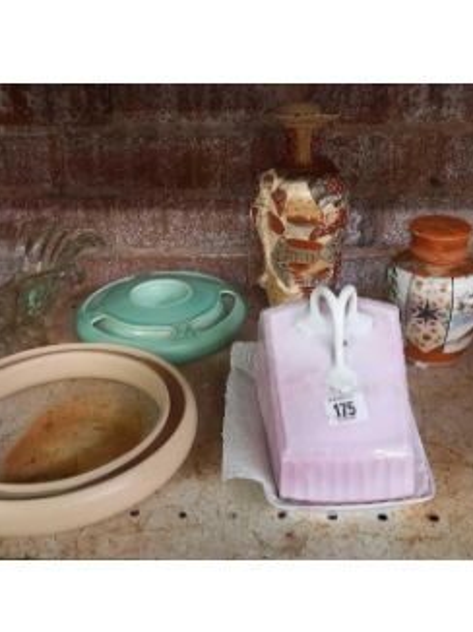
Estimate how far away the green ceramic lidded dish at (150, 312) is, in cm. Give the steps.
Edges: (87, 297), (238, 333)
Actual size ≈ 17.0 cm
Size in the image = sqrt((238 - 87)^2 + (333 - 297)^2) = 155 px
Focal length ≈ 700 px
Distance = focal length * actual size / size in the image = 700 * 17.0 / 155 = 76.8 cm
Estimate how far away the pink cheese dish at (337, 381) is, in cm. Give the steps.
Edges: (348, 285), (348, 503)
Actual size ≈ 16.9 cm
Size in the image = 503 - 285 = 218 px
Distance = focal length * actual size / size in the image = 700 * 16.9 / 218 = 54.3 cm
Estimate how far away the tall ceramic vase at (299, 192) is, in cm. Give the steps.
Edges: (285, 107), (307, 297)
Actual size ≈ 19.7 cm
Size in the image = sqrt((307 - 285)^2 + (297 - 107)^2) = 191 px
Distance = focal length * actual size / size in the image = 700 * 19.7 / 191 = 72.2 cm
